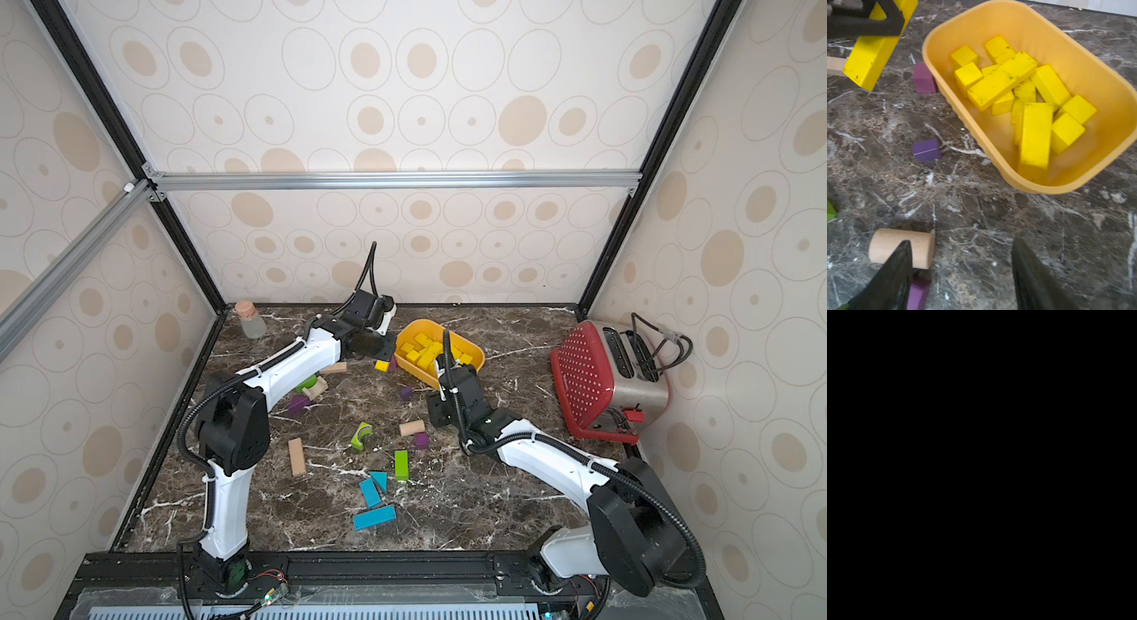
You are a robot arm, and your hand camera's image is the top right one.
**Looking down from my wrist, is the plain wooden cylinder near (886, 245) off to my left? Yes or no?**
Yes.

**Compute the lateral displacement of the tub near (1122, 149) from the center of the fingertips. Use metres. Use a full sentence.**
The side-to-side move that centers the gripper on the tub near (1122, 149) is 0.145 metres to the right.

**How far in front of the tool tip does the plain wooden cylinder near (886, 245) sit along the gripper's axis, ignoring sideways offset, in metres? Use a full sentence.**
Along the tool axis, the plain wooden cylinder near (886, 245) sits beyond the tool tip by 0.059 metres.

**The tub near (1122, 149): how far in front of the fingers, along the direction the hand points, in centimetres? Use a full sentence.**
Ignoring sideways offset, the tub near (1122, 149) is ahead of the fingertips along the approach axis by 8.7 centimetres.

